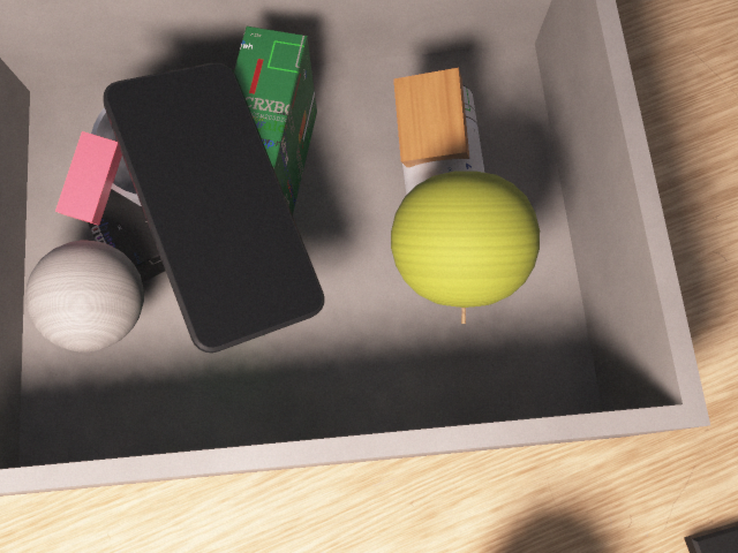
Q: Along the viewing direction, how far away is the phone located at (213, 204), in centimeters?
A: 38.4 centimetres
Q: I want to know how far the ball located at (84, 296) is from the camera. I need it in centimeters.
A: 39.1 centimetres
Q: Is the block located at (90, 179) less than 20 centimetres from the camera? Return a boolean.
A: False
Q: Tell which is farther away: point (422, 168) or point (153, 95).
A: Point (422, 168)
